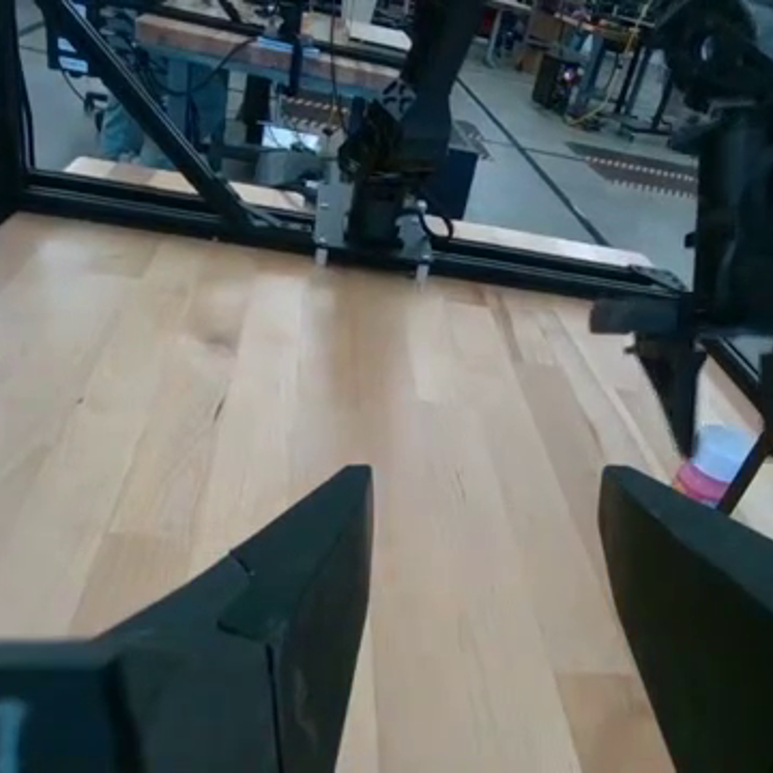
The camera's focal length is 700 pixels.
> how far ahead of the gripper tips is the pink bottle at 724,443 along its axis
About 0.299 meters
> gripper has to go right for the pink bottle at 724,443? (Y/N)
Y
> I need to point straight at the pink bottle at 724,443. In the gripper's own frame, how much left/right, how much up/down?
Right by 0.175 meters, down by 0.132 meters
